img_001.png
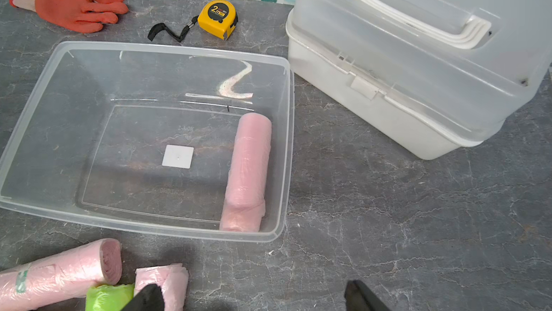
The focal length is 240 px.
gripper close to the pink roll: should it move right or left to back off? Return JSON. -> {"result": "right"}
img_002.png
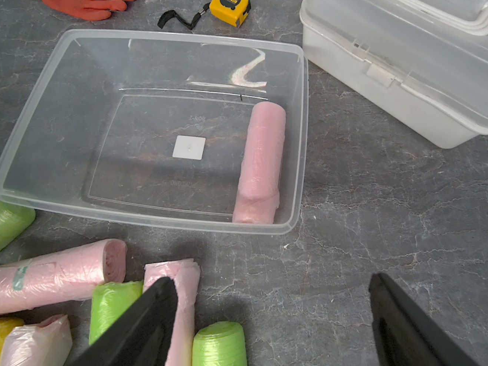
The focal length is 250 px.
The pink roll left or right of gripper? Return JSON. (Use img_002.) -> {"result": "left"}
